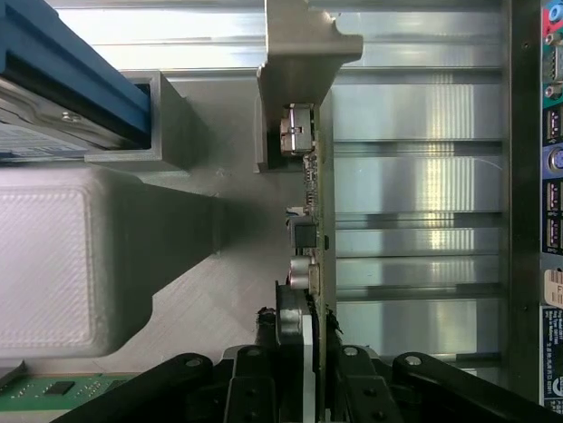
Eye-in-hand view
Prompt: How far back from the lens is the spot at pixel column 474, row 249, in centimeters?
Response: 19.7

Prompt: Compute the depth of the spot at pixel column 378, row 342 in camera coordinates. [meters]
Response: 0.197

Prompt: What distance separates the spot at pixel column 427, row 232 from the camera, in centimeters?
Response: 19.7

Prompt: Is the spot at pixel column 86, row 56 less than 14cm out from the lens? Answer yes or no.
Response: Yes.

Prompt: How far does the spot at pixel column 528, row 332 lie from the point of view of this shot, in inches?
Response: 7.2

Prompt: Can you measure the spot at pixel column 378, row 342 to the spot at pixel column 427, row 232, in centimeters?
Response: 6.7

